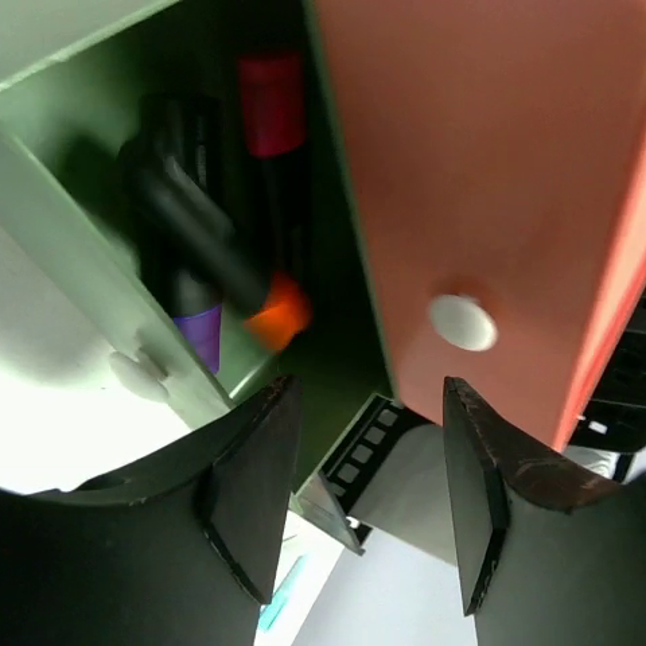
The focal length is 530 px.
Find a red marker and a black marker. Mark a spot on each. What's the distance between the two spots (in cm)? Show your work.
Red marker: at (272, 108), depth ≈ 18.1 cm
Black marker: at (185, 189), depth ≈ 16.5 cm
Gap in the image plane ≈ 4.0 cm
Depth gap = 18.1 − 16.5 = 1.6 cm
Total distance = √(gap in the image plane² + depth gap²) = √(4.0² + 1.6²) = 4.3 cm
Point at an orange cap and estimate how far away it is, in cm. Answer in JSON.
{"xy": [279, 311], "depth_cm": 21.1}
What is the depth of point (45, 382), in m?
0.255
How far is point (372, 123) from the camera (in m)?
0.121
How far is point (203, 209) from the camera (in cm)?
17.1
